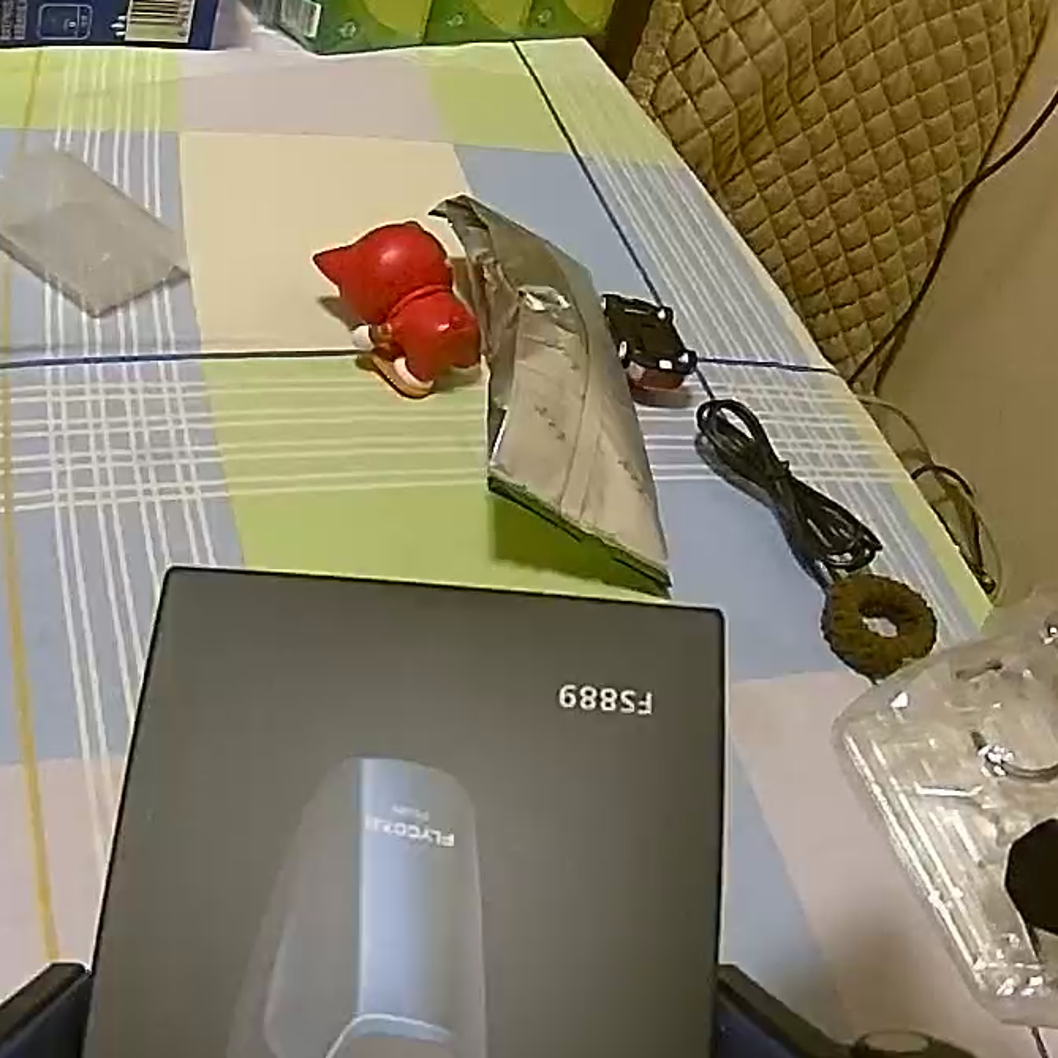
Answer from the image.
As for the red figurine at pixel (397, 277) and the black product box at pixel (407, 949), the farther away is the red figurine.
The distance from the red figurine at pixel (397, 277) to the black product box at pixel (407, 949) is 14 inches.
